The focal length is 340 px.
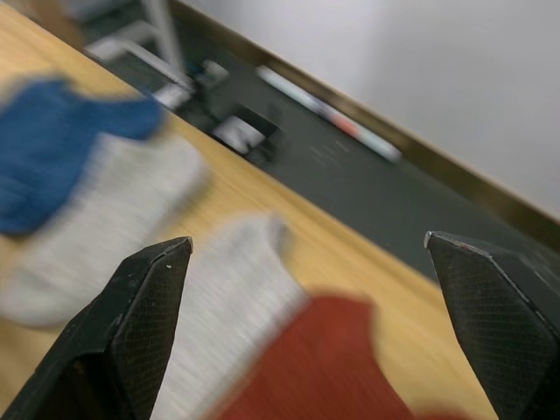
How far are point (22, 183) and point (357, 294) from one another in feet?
0.931

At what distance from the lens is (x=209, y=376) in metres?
0.210

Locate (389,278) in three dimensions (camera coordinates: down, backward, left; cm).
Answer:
(4.9, -23.8, -7.7)

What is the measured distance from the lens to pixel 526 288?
6.5 centimetres

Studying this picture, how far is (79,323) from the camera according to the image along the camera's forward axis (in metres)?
0.063

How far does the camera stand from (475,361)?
80 millimetres

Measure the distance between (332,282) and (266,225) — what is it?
0.063m

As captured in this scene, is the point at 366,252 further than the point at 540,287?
Yes

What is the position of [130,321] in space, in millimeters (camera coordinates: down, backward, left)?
(21, -64, 28)

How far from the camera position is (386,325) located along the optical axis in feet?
0.728

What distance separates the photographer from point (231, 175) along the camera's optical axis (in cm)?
28.2

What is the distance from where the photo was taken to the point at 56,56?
1.209 feet

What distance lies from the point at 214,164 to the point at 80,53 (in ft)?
0.755

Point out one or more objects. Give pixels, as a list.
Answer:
- red socks (324,349)

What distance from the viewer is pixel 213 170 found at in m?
0.283

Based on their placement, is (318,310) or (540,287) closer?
(540,287)

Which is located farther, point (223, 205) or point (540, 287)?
point (223, 205)

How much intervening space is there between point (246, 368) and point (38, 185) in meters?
0.226
